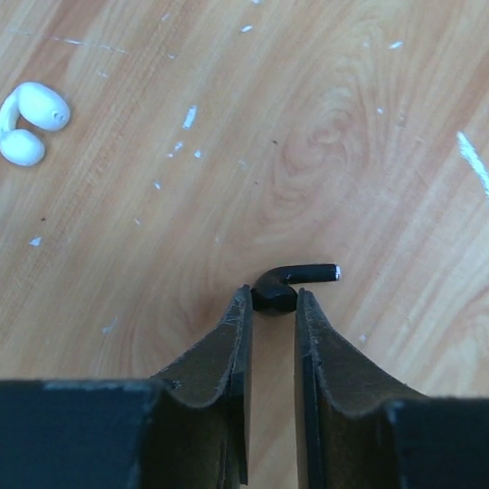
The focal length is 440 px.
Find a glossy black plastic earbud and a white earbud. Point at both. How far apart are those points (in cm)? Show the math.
Glossy black plastic earbud: at (274, 295), depth: about 14.3 cm
White earbud: at (34, 102), depth: about 14.3 cm
Gap across the image: about 10.1 cm
Depth gap = 14.3 - 14.3 = 0.0 cm
Total distance = sqrt(gap across the image^2 + depth gap^2) = sqrt(10.1^2 + 0.0^2) = 10.1 cm
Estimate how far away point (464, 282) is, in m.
0.159
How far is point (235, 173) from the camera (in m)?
0.157
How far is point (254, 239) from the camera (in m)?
0.157
